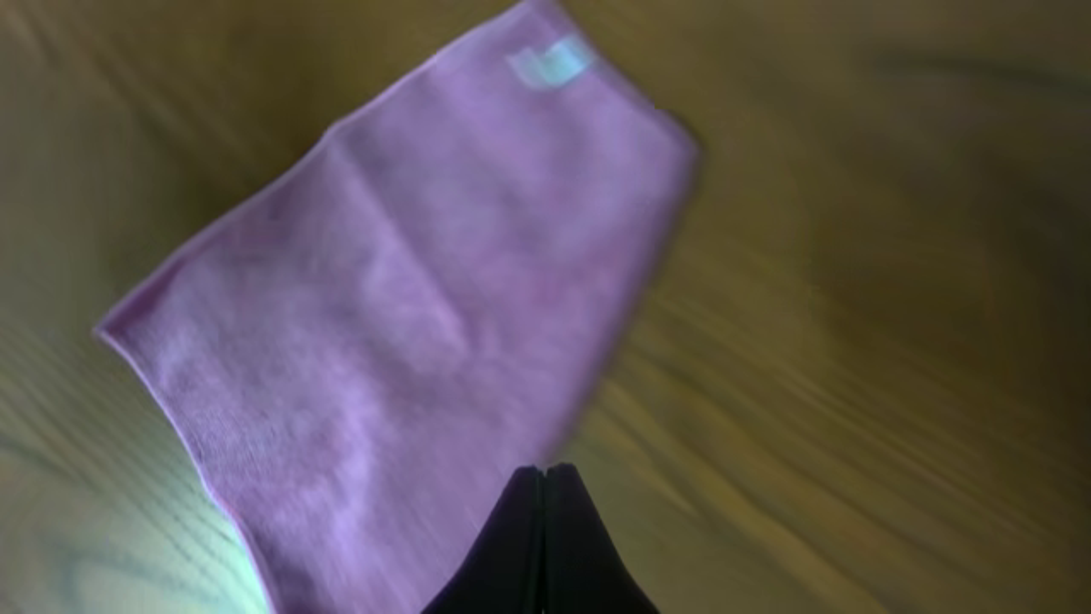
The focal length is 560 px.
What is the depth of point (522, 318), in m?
0.29
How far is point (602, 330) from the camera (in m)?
0.29
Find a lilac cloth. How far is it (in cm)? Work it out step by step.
Pixel: (365, 338)
Edge pixels: (214, 497), (675, 127)
Size in pixels = √((675 − 214)² + (497 − 127)²) = 591 px
Physical size ≈ 31.2 cm
Distance from the camera = focal length × physical size / size in pixels = 560 × 31.2 / 591 = 29.6 cm
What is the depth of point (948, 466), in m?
0.27
